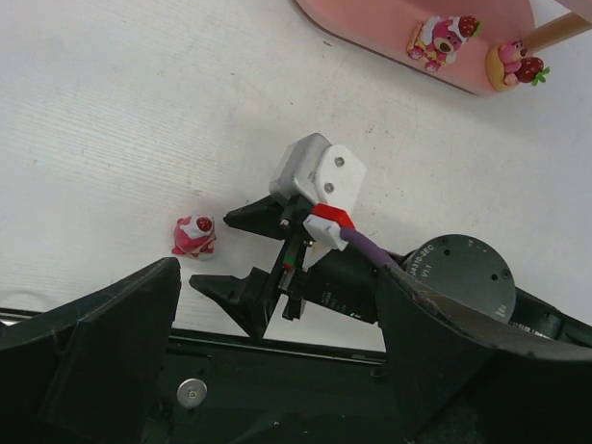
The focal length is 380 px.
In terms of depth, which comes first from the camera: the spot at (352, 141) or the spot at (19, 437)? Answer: spot at (19, 437)
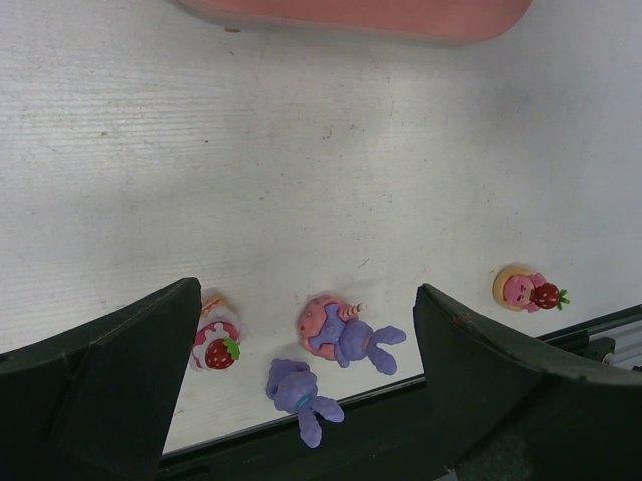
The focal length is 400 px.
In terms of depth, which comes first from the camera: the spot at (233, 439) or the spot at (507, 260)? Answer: spot at (233, 439)
